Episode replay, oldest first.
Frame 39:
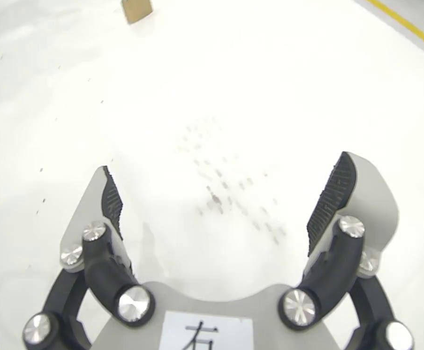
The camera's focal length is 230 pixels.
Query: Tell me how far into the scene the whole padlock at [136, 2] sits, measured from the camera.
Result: The camera is separated from the whole padlock at [136, 2] by 11.4 inches.
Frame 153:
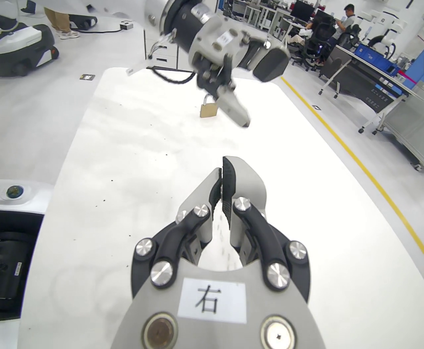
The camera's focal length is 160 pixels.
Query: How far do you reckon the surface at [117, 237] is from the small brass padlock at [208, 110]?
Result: The distance separating the surface at [117, 237] and the small brass padlock at [208, 110] is roughly 12.6 inches.
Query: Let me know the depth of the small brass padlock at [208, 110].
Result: The small brass padlock at [208, 110] appears at a camera distance of 15.3 inches.
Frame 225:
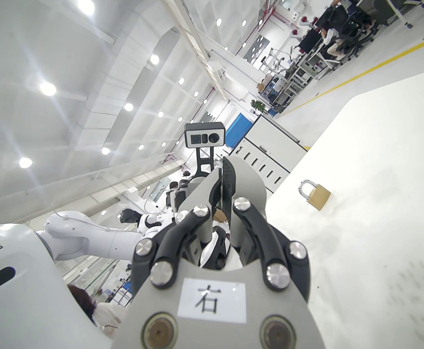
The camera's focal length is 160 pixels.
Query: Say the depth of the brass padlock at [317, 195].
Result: The estimated depth of the brass padlock at [317, 195] from the camera is 12.6 inches.
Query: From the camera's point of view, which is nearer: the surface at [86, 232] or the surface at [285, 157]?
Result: In the comparison between the surface at [86, 232] and the surface at [285, 157], the closer to the camera is the surface at [86, 232].
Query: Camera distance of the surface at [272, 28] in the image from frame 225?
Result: The surface at [272, 28] in the image from frame 225 is at a depth of 214.0 inches.
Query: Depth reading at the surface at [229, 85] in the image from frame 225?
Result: The camera sees the surface at [229, 85] in the image from frame 225 at a depth of 231.9 inches.
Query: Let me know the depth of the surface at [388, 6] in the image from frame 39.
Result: Seen from the camera, the surface at [388, 6] in the image from frame 39 lies at a depth of 57.3 inches.
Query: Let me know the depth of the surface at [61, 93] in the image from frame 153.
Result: The camera is separated from the surface at [61, 93] in the image from frame 153 by 56.3 inches.
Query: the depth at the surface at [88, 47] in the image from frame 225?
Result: The surface at [88, 47] in the image from frame 225 appears at a camera distance of 88.9 inches.
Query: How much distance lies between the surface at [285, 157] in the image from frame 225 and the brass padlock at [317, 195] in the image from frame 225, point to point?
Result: The surface at [285, 157] in the image from frame 225 and the brass padlock at [317, 195] in the image from frame 225 are 78.0 inches apart.
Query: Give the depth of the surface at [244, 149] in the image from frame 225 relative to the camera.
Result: The picture puts the surface at [244, 149] in the image from frame 225 at a depth of 86.8 inches.
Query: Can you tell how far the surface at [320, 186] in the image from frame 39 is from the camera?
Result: Along the camera's viewing axis, the surface at [320, 186] in the image from frame 39 is 8.4 inches out.
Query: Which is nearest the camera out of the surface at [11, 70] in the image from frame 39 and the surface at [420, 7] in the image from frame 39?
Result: Of the surface at [420, 7] in the image from frame 39 and the surface at [11, 70] in the image from frame 39, the one nearer the lens is the surface at [11, 70] in the image from frame 39.
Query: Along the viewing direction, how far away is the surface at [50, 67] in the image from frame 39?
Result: The surface at [50, 67] in the image from frame 39 has a depth from the camera of 11.0 inches.
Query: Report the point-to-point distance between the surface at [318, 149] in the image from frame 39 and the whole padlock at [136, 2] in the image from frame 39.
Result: The whole padlock at [136, 2] in the image from frame 39 lies at a distance from the surface at [318, 149] in the image from frame 39 of about 12.4 inches.
